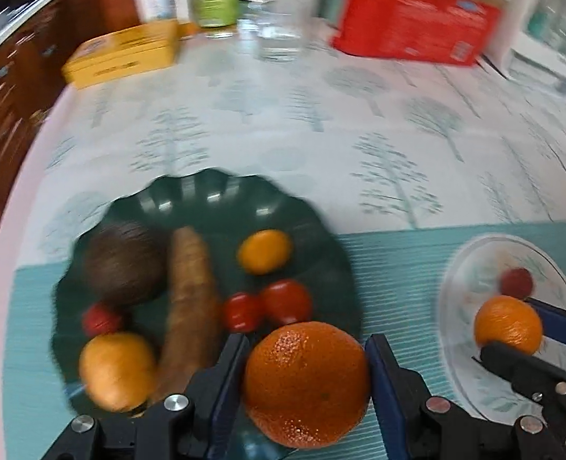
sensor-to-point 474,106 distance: 0.404m
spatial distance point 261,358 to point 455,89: 0.504m
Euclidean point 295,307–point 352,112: 0.261m
